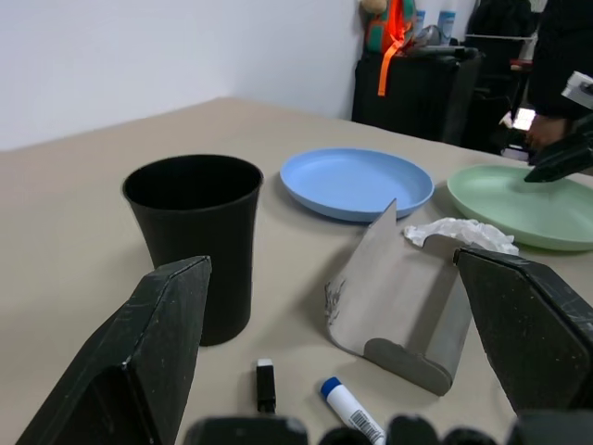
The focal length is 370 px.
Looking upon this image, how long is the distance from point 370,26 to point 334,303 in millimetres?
1194

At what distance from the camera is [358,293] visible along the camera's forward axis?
30.6 cm

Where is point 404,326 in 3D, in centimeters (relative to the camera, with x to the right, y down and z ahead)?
(7.9, 7.5, 26.8)

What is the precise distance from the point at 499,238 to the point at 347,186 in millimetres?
181

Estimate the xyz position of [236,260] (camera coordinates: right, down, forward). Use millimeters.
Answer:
(-37, 22, 225)

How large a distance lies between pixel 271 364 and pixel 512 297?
0.186 meters

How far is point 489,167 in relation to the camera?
0.523 metres

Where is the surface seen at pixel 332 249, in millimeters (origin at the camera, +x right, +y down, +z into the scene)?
(34, 25, 361)

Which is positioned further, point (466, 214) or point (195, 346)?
point (466, 214)

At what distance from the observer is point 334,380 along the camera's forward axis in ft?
0.740

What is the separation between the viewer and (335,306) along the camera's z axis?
0.267 meters

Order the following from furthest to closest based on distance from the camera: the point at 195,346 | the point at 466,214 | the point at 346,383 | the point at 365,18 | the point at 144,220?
the point at 365,18 → the point at 466,214 → the point at 346,383 → the point at 144,220 → the point at 195,346

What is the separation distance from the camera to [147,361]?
0.062 meters

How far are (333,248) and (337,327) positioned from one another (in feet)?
0.337

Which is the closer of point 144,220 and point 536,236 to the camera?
point 144,220

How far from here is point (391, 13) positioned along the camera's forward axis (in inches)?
44.83

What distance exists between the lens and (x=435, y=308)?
0.285 meters

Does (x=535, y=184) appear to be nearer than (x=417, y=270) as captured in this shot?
No

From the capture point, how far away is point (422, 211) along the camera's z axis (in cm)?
43.0

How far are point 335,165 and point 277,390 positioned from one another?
1.147ft

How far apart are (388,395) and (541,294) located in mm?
195

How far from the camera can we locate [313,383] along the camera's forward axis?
0.241m

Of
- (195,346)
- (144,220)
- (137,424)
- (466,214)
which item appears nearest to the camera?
(137,424)
